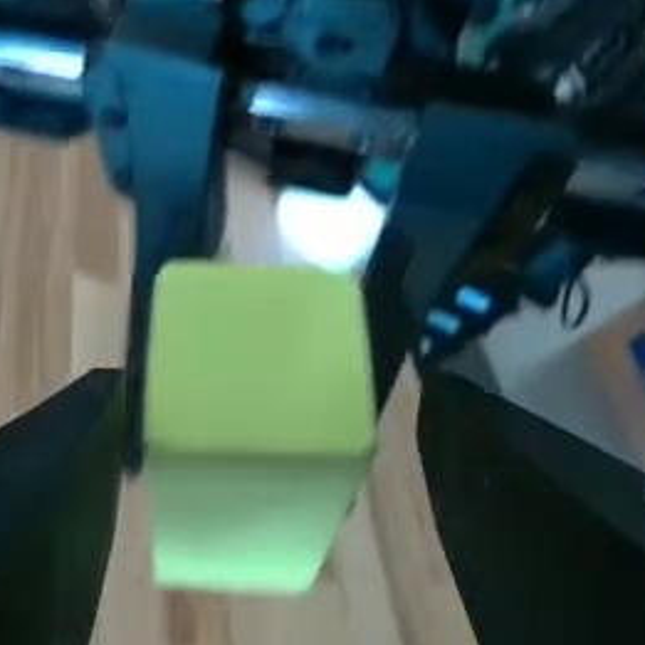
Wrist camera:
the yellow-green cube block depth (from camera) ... 106 mm.
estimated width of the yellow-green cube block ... 30 mm.
